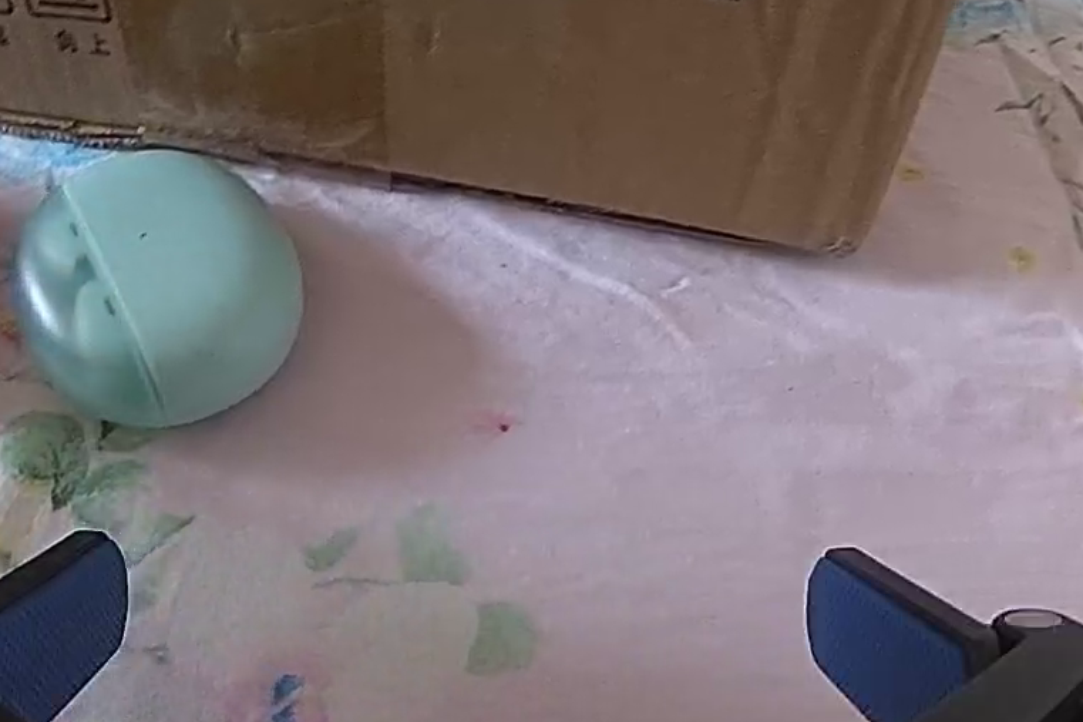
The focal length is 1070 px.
Q1. Which half of the photo, left or right, would you crop off to keep the part of the box at (366,12)?
A1. right

Q2. Would nudging the camera leftward bring the box at (366,12) closer to the middle of the view?
A2. yes

